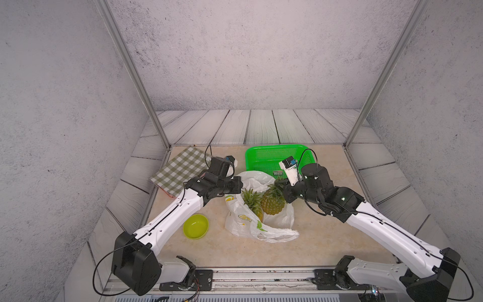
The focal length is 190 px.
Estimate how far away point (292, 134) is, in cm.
121.9
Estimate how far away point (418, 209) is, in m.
0.764
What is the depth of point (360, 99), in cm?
103.0
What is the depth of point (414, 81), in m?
0.769
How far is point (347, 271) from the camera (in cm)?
62.8
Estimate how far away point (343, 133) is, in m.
1.219
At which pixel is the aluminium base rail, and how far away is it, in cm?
(325, 279), 74.5 cm
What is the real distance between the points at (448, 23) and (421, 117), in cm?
30.7
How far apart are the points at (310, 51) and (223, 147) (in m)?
0.709
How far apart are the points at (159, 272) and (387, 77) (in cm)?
118.4
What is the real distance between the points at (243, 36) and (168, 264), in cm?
88.8
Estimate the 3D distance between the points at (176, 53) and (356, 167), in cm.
117.1
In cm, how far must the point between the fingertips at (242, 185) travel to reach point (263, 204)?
11.8
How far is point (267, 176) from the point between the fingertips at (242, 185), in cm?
13.6
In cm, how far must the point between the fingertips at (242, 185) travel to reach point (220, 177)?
19.6
